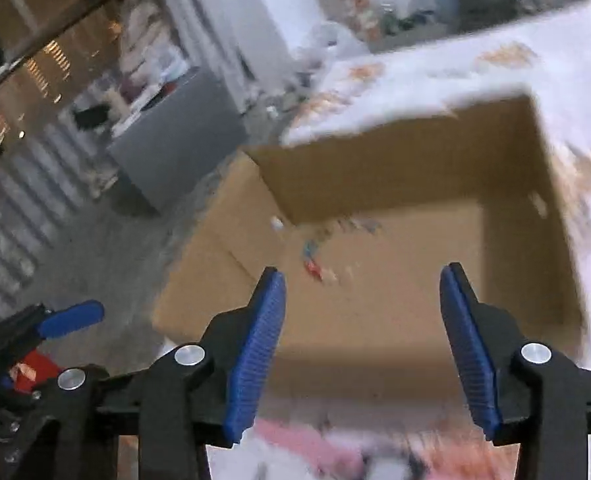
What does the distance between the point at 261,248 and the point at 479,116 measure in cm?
24.2

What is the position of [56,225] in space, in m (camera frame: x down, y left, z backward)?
(-0.028, 1.546, -2.288)

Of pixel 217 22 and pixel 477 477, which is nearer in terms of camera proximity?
pixel 477 477

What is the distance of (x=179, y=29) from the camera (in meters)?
1.693

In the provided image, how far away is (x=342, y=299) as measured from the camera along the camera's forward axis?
0.344 metres

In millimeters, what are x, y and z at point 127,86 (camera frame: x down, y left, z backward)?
(-660, 793, -1651)

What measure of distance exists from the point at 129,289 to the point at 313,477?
4.562 feet

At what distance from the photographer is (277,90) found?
6.396 ft

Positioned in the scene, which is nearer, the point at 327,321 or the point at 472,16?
the point at 327,321

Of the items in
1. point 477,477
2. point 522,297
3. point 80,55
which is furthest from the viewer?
point 80,55

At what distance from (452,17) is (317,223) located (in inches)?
71.50

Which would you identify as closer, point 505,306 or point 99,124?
point 505,306

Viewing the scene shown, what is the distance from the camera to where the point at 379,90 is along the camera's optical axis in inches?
23.20

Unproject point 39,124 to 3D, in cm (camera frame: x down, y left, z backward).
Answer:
(-62.2, 163.3, -209.7)

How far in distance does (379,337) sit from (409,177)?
14.2 centimetres

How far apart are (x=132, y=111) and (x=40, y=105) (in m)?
1.132

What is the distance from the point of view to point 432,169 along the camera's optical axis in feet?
1.076

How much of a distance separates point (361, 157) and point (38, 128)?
2.492 meters

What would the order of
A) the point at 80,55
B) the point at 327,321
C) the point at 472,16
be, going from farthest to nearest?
1. the point at 80,55
2. the point at 472,16
3. the point at 327,321

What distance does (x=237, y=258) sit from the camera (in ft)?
1.264

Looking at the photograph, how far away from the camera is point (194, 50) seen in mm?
1758

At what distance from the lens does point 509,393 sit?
65 millimetres

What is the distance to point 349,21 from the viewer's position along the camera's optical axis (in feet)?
6.137
